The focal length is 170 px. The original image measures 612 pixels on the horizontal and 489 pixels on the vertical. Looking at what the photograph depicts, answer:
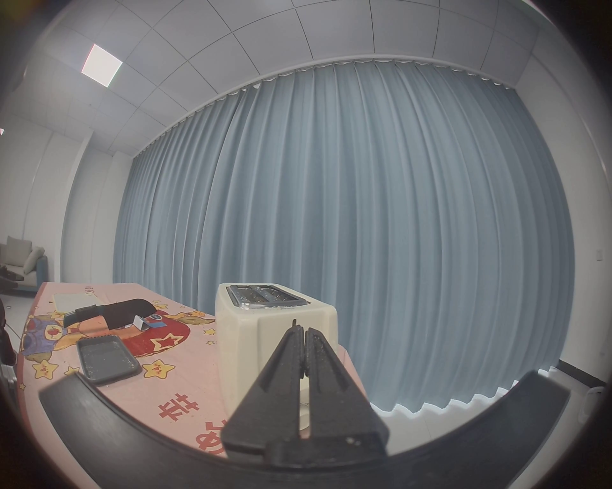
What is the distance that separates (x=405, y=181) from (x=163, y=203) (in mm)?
2287

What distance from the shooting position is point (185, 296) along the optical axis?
3.929ft

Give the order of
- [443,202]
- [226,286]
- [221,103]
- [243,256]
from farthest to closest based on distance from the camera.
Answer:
[221,103] → [243,256] → [443,202] → [226,286]

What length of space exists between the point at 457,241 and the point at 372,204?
0.53 m

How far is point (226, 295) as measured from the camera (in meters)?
0.21

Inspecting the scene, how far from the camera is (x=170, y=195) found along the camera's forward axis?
4.831ft

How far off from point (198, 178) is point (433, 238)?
187.2cm

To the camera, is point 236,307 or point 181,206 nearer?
point 236,307

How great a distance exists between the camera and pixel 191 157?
1.47 metres

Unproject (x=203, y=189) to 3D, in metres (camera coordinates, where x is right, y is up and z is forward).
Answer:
(-0.900, 0.481, 1.282)

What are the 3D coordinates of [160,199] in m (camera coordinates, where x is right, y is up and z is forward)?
(-1.719, 0.528, 1.537)

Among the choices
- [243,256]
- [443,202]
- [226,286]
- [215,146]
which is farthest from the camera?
[215,146]

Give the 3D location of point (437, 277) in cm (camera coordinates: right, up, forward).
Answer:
(70.9, -17.8, 73.3)

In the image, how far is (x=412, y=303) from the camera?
75.3 centimetres

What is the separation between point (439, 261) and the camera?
0.74 meters

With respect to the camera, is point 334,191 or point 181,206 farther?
point 181,206

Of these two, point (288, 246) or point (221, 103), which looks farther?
point (221, 103)

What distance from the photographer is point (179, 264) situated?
1.28 metres

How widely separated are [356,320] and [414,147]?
1105 millimetres

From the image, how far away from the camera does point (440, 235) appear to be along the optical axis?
75.1 cm

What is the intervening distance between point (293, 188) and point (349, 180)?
0.36m

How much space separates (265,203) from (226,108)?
1466 millimetres

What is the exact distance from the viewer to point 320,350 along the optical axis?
0.226 ft
